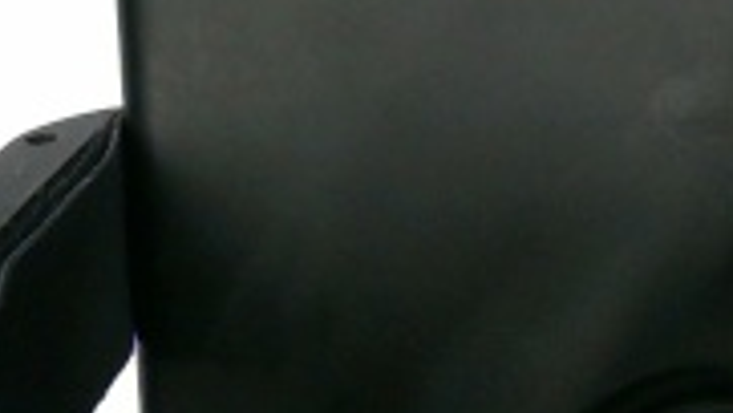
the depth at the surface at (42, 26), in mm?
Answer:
182 mm
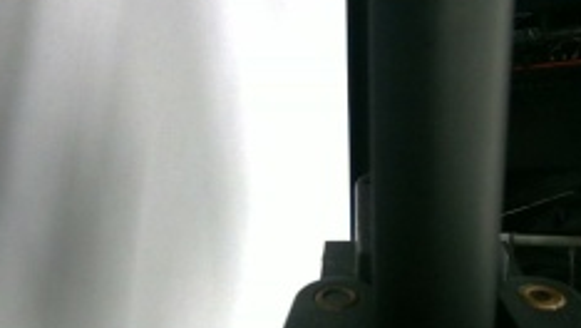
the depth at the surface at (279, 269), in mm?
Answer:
186 mm
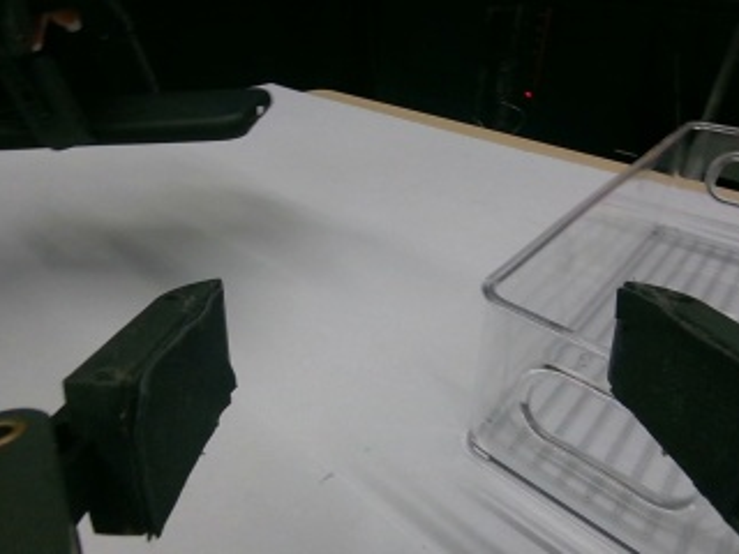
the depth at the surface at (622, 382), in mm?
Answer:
95 mm
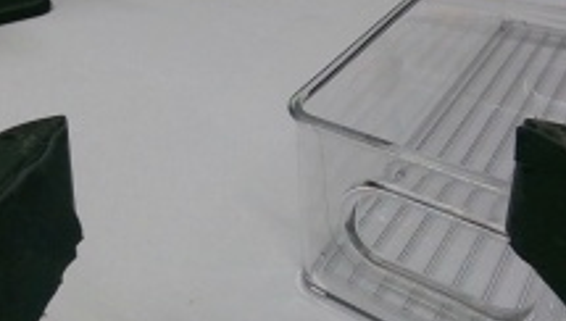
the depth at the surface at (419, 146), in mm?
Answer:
267 mm
